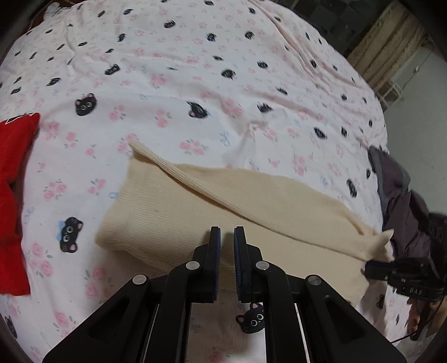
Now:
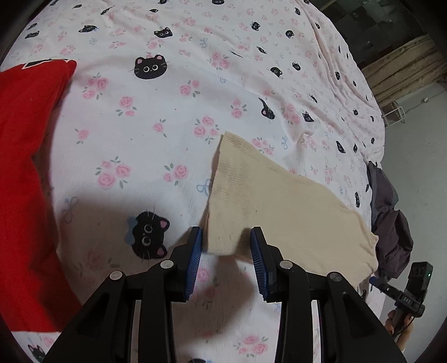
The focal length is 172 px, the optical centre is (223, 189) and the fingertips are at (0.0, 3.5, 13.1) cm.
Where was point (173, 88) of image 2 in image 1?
[104, 117]
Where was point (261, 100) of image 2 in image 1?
[190, 104]
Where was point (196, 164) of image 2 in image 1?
[113, 176]
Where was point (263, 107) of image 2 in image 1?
[191, 109]
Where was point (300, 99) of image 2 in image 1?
[252, 92]
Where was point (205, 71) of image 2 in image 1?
[131, 94]
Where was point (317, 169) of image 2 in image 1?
[278, 159]
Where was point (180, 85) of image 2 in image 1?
[108, 113]
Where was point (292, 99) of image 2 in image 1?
[242, 95]
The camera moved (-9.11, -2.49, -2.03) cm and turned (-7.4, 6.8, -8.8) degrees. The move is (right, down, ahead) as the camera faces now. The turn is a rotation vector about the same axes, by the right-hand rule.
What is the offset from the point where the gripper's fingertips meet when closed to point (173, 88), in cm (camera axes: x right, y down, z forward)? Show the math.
In image 1: (104, 117)
Lens distortion: too large to triangulate
Estimated depth ≈ 14.3 cm
Right of the camera ≈ -5.0 cm
Down from the camera ≈ -9.9 cm
From the fingertips = (right, down, depth) - fingertips = (-5.0, -9.9, 14.3) - (0.0, 3.5, 13.1) = (-5.0, -13.4, 1.2) cm
Is that point where the fingertips would close? no
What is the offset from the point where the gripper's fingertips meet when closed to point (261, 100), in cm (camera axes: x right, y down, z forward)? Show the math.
In image 1: (190, 104)
Lens distortion: too large to triangulate
Estimated depth ≈ 19.3 cm
Right of the camera ≈ 4.7 cm
Down from the camera ≈ -11.1 cm
From the fingertips = (right, down, depth) - fingertips = (4.7, -11.1, 19.3) - (0.0, 3.5, 13.1) = (4.7, -14.6, 6.2) cm
Is that point where the fingertips would close? no
